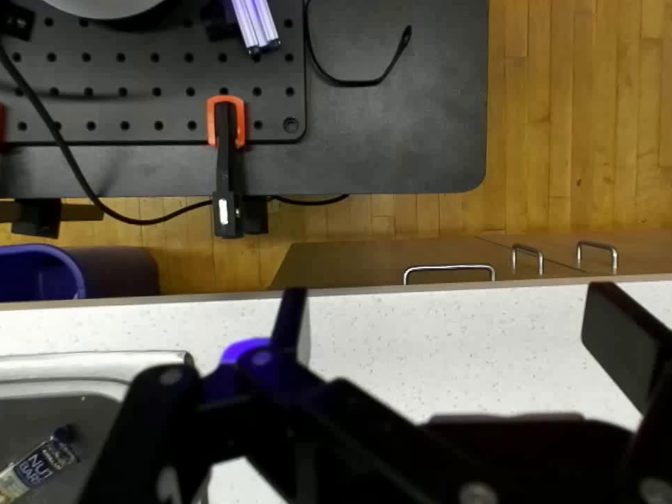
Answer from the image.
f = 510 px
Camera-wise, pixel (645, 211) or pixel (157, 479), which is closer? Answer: That's pixel (157, 479).
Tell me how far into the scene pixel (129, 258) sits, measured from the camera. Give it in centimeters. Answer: It's roughly 125.2 cm from the lens.
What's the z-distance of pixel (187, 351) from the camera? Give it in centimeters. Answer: Estimated at 43.2 cm.
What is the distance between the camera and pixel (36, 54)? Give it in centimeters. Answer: It's 45.0 cm away.
